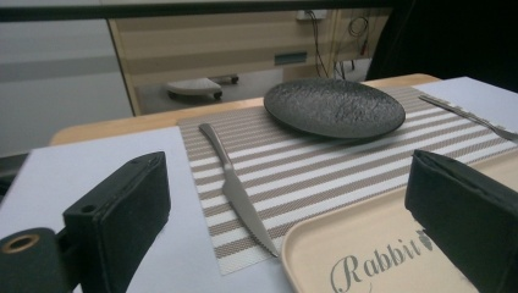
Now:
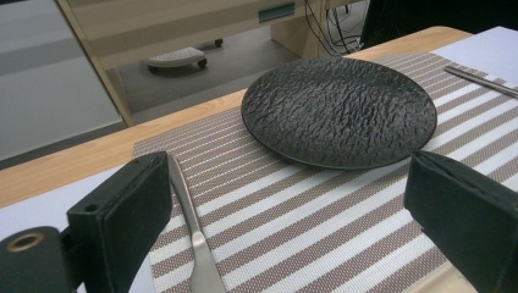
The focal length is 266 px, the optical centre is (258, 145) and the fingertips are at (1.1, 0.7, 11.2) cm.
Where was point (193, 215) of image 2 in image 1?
[225, 157]
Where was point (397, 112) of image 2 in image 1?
[378, 111]
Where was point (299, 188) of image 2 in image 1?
[304, 150]
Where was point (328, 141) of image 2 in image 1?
[327, 122]
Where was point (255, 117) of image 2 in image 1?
[275, 106]
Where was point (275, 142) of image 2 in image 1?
[289, 119]
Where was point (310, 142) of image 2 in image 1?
[315, 121]
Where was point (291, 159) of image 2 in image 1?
[300, 130]
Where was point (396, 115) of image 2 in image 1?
[377, 112]
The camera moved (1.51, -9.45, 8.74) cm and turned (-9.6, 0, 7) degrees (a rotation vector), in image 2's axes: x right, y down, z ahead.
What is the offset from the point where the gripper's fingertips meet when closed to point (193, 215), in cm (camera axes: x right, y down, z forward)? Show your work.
In image 1: (225, 157)
Lens distortion: small
Without the rotation = (225, 157) rotated by (9.6, 0, -7) degrees = (224, 116)
Shift in y = 116 - 215 = -99 px
Pixels from centre = 116 - 145 = -29 px
Depth = (focal length * move down - pixels from centre * move ahead) / shift = (266 * (-9.45) - (-29) * 8.74) / (-99) = (-2513.7 - (-253.46)) / (-99) = -2260.24 / (-99) = 22.8 cm
Right of the camera = (x - centre x) * depth / focal length = (193 - 258) * 22.8 / 266 = -5.6 cm
Down from the camera = (y - centre y) * depth / focal length = (215 - 145) * 22.8 / 266 = 6.0 cm
Offset = (right, down, depth) - fingertips = (-5.6, 6.0, 22.8) - (1.1, 0.7, 11.2) = (-6.7, 5.3, 11.6) cm
Between the fingers? no
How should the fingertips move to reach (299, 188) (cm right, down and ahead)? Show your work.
In image 1: (304, 150)
Lens distortion: small
Without the rotation = (304, 150) rotated by (9.6, 0, -7) degrees = (302, 99)
Shift in y = 99 - 188 = -89 px
Pixels from centre = 99 - 145 = -46 px
Depth = (focal length * move down - pixels from centre * move ahead) / shift = (266 * (-9.45) - (-46) * 8.74) / (-89) = (-2513.7 - (-402.04)) / (-89) = -2111.66 / (-89) = 23.7 cm
Right of the camera = (x - centre x) * depth / focal length = (299 - 258) * 23.7 / 266 = 3.7 cm
Down from the camera = (y - centre y) * depth / focal length = (188 - 145) * 23.7 / 266 = 3.8 cm
Offset = (right, down, depth) - fingertips = (3.7, 3.8, 23.7) - (1.1, 0.7, 11.2) = (2.6, 3.1, 12.5) cm
Between the fingers? no
